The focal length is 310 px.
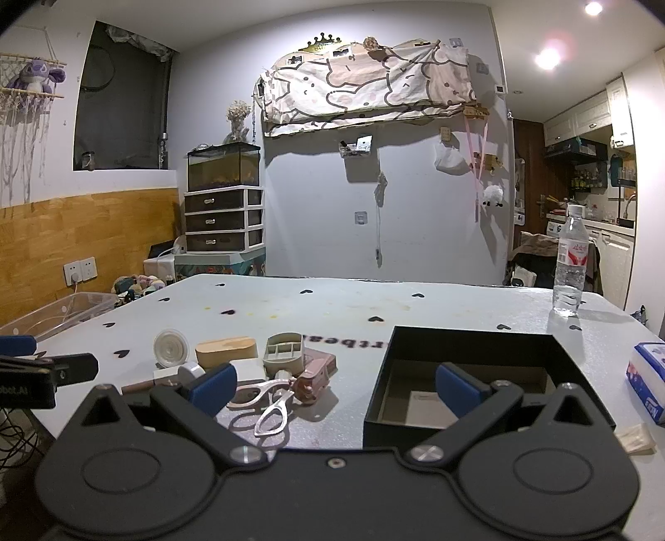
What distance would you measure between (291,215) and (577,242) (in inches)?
45.63

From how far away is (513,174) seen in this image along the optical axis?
1.103 meters

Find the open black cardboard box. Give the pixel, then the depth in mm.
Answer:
(478, 354), 317 mm

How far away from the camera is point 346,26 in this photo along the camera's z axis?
104.9 cm

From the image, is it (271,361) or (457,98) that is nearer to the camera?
(271,361)

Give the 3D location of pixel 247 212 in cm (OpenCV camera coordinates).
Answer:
(-38.4, -31.7, 123.0)

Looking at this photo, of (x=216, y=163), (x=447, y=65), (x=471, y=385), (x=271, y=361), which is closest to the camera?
(x=471, y=385)

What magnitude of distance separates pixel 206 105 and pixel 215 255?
84.8 centimetres

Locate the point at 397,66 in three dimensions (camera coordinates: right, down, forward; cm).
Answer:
(24.3, -93.7, 105.0)

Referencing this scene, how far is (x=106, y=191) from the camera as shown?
102.1cm

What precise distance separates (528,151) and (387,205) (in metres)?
2.554

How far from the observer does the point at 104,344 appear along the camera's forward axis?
413mm

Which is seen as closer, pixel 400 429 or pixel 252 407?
pixel 400 429

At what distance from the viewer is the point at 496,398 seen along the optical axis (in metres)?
0.075

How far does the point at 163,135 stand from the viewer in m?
1.357

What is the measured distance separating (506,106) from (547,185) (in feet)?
7.399

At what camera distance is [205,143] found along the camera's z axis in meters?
1.360

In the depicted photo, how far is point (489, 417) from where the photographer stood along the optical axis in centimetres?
6.6
